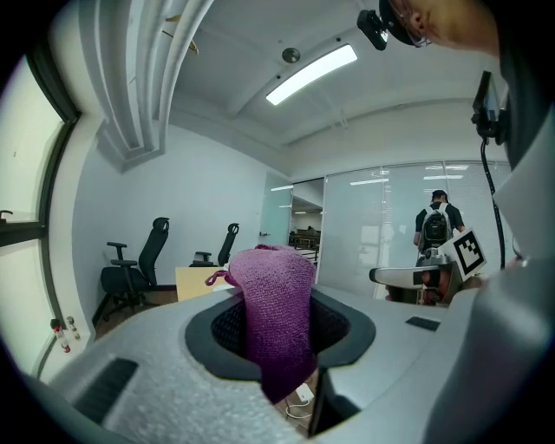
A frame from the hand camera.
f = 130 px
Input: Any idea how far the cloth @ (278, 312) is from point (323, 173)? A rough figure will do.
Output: 10 feet.
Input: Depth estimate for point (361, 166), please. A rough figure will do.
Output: 7 feet.
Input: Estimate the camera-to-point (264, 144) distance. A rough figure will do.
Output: 9 feet.
